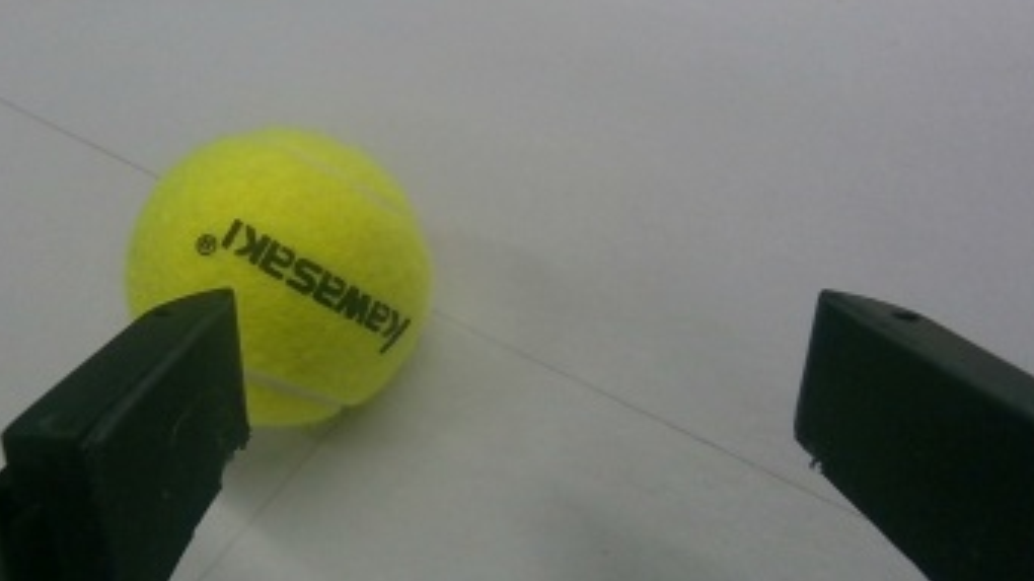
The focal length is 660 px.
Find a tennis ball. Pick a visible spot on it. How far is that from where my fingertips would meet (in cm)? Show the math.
Where the fingertips would meet: at (510, 327), depth: about 11.2 cm
Tennis ball: at (278, 220), depth: about 12.5 cm
Ahead = object depth - fingertip depth = 12.5 - 11.2 = 1.3 cm
Right of the fingertips: about -4.3 cm
Down from the fingertips: about -1.9 cm
Distance = sqrt(ahead^2 + right^2 + down^2) = sqrt(1.3^2 + (-4.3)^2 + (-1.9)^2) = 4.9 cm
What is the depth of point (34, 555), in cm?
6.0
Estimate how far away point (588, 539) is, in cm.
13.9
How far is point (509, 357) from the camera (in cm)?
17.2
